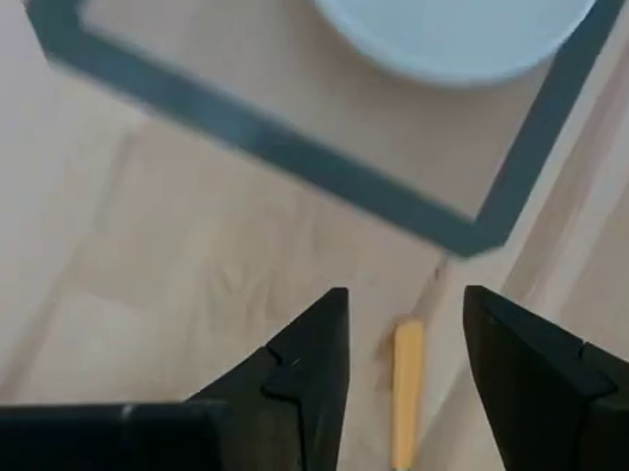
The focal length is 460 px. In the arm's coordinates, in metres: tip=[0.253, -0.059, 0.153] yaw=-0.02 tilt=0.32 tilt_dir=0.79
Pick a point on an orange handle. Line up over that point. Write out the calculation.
Orange handle: at (408, 331)
Spot straight below the gripper: (317, 224)
Error right in the image: about 0.054 m
Error up in the image: about -0.068 m
Image right, in the arm's axes = (cos(yaw), sin(yaw)) = (cos(-0.02), sin(-0.02)) = (1.000, -0.020)
Image up, in the arm's axes = (-sin(yaw), cos(yaw)) = (0.020, 1.000)
Move = error right * image right + error up * image up = 0.054 * (1.000, -0.020) + (-0.068) * (0.020, 1.000) = (0.053, -0.069) m
Goal = tip + move = (0.253, -0.059) + (0.053, -0.069) = (0.306, -0.128) m
Distance to move = sqrt(0.053^2 + (-0.069)^2) = 0.087 m
Lined up already (within 0.02 m)? 0.087 >= 0.02, so no
